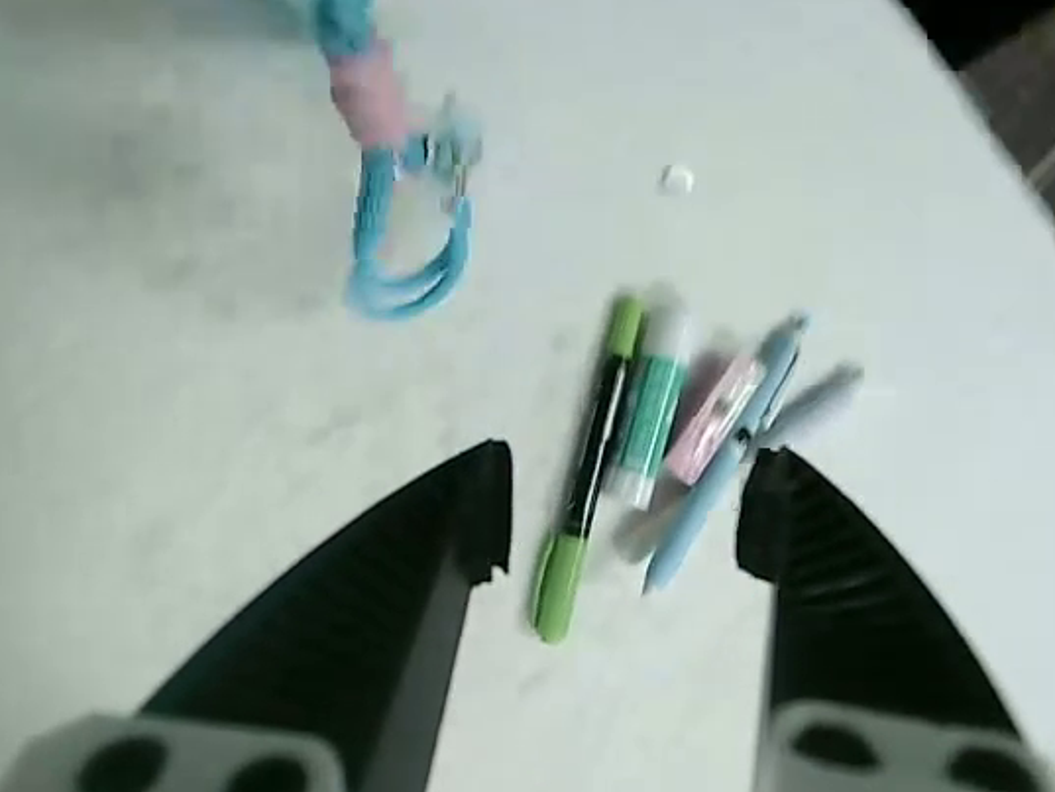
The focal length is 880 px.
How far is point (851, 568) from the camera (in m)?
0.104
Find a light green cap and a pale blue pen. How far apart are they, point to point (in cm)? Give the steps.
Light green cap: at (564, 551), depth ~ 33.0 cm
Pale blue pen: at (778, 354), depth ~ 39.0 cm
Difference across the image ~ 11.9 cm
Depth difference = 39.0 - 33.0 = 6.0 cm
Distance = sqrt(difference across the image**2 + depth difference**2) = sqrt(11.9**2 + 6.0**2) = 13.3 cm
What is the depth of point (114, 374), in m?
0.295
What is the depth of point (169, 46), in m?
0.315
